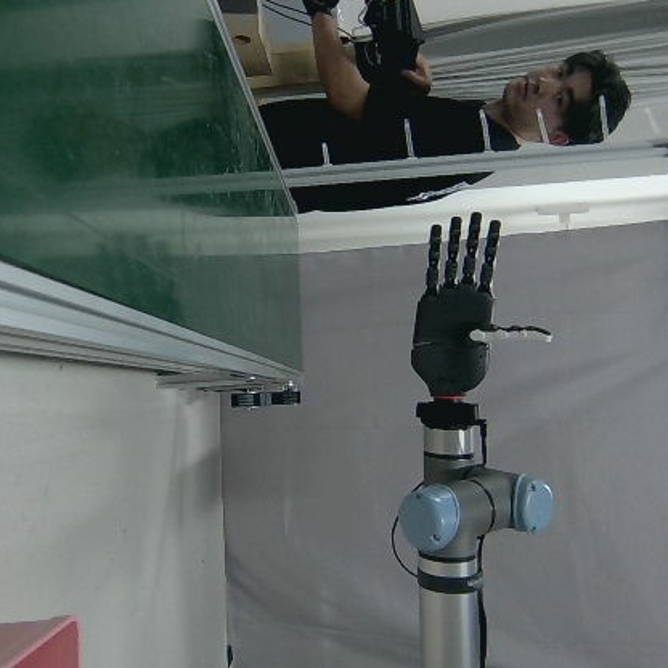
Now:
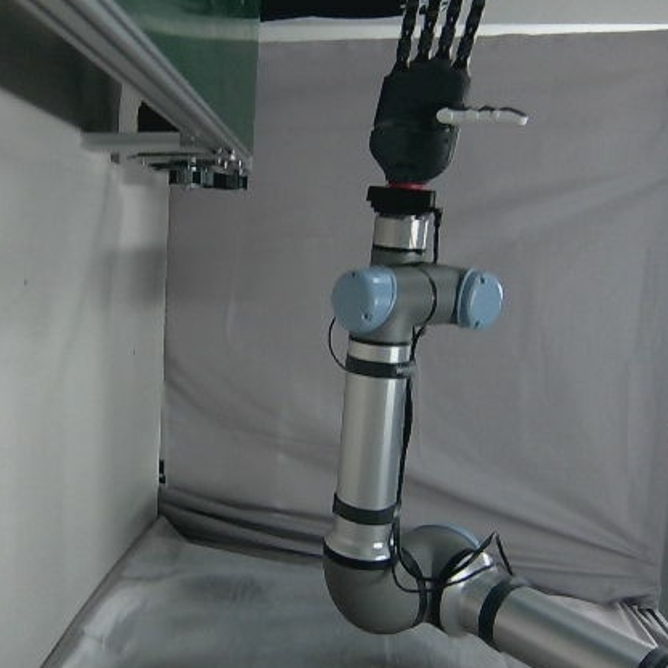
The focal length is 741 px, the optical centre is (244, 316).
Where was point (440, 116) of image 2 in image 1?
[473, 336]
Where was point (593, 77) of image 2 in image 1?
[597, 268]
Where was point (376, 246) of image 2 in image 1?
[427, 453]
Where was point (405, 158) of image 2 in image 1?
[445, 372]
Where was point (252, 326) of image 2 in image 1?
[308, 519]
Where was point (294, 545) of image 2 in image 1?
out of view
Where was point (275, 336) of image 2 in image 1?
[331, 527]
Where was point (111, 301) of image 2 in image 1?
[184, 519]
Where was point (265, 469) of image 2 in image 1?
[333, 663]
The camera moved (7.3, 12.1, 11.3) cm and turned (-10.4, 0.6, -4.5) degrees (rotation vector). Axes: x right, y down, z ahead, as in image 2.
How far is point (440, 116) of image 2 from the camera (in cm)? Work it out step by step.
Same point in image 1: (473, 336)
Lens distortion: small
Corrected for the turn = (473, 336) rotated by (10.4, -0.6, 4.5) degrees = (470, 219)
Disparity in y = 219 - 116 = 103 px
Pixels from centre = 219 - 316 = -97 px
Depth = (focal length * move down - pixels from centre * move ahead) / disparity = (741 * 12.1 - (-97) * 11.3) / 103 = (8966.1 - (-1096.1)) / 103 = 10062.2 / 103 = 97.7 cm
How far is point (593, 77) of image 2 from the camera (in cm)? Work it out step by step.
Same point in image 1: (597, 268)
Lens distortion: small
Corrected for the turn = (597, 268) rotated by (10.4, -0.6, 4.5) degrees = (604, 159)
Disparity in y = 159 - 77 = 82 px
Pixels from centre = 159 - 316 = -157 px
Depth = (focal length * move down - pixels from centre * move ahead) / disparity = (741 * 12.1 - (-157) * 11.3) / 82 = (8966.1 - (-1774.1)) / 82 = 10740.2 / 82 = 131.0 cm
